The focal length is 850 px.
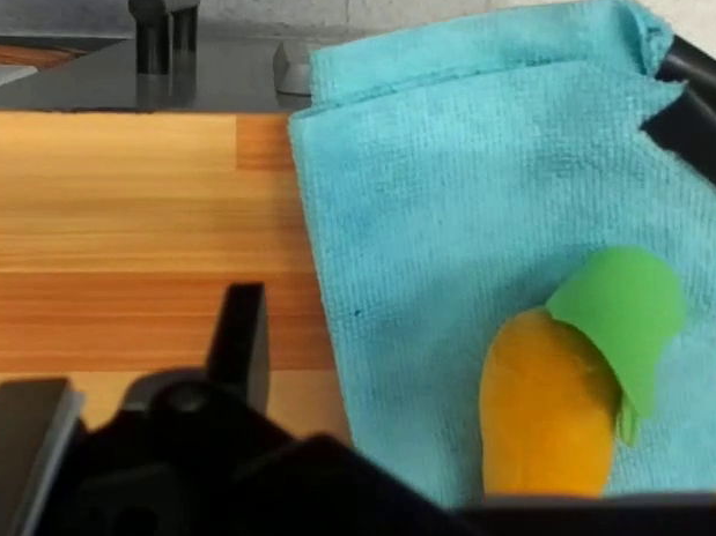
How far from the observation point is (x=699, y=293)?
0.24 metres

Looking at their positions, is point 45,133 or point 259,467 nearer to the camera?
point 259,467

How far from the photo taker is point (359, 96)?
0.758ft

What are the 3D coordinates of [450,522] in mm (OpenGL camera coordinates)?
(9, -25, -86)

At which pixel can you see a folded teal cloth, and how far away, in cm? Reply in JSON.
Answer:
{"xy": [426, 239], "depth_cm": 24.0}

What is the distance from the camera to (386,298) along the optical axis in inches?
9.57

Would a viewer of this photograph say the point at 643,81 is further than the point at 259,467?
Yes

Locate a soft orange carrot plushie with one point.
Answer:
(547, 412)

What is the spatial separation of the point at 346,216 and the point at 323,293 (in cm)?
2.4

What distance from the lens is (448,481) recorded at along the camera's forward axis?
260 mm

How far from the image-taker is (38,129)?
0.23 metres

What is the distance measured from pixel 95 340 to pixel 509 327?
4.66 inches

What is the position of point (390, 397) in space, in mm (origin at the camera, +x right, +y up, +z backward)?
(9, -38, -251)

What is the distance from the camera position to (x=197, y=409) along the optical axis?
0.367ft

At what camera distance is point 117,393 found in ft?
0.83

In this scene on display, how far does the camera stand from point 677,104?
0.23 metres

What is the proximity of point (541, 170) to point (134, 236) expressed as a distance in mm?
116

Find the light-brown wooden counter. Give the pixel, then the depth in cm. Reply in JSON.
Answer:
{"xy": [104, 229], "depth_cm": 23.8}

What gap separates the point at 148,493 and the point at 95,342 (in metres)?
0.14

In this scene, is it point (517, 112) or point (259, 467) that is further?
point (517, 112)
